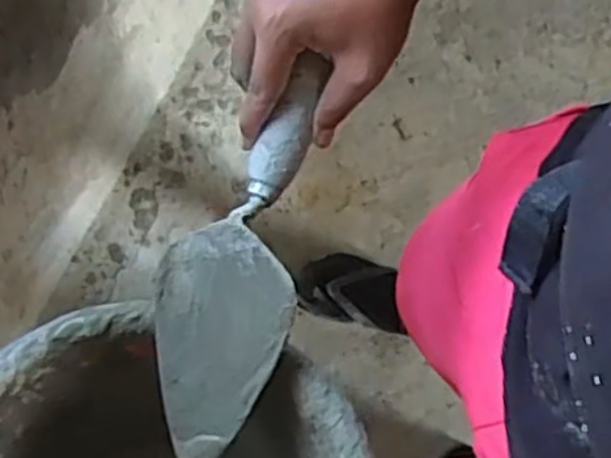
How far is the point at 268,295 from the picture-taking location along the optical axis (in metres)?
0.497

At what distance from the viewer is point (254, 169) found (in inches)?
20.33

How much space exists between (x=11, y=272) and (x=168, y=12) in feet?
1.407

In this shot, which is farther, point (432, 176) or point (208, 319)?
point (432, 176)

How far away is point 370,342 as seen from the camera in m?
1.330

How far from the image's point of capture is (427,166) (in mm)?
1418

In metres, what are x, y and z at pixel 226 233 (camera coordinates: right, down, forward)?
(-0.047, 0.003, 0.496)

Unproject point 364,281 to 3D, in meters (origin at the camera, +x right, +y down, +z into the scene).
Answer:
(0.091, 0.083, 1.319)

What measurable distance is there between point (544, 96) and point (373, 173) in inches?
12.87

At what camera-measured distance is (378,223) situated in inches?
54.90

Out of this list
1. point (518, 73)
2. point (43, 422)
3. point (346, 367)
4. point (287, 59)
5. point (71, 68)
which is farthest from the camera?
point (518, 73)

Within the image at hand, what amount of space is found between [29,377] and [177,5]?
2.695 ft

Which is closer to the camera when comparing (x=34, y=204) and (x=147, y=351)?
(x=147, y=351)

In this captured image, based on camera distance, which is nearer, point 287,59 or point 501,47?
point 287,59

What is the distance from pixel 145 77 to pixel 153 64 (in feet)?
0.074

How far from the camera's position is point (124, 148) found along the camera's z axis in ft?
4.258

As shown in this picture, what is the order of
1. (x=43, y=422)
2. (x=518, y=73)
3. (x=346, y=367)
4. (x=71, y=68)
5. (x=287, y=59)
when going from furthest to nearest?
(x=518, y=73)
(x=346, y=367)
(x=71, y=68)
(x=43, y=422)
(x=287, y=59)

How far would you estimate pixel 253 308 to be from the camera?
50.1 centimetres

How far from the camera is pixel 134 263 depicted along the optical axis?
1.299 meters

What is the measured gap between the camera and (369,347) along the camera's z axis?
1.329 meters

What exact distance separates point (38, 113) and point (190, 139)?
43.9 cm

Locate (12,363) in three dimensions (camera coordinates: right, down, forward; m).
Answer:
(-0.183, 0.084, 0.511)

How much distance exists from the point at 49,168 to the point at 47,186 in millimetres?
34
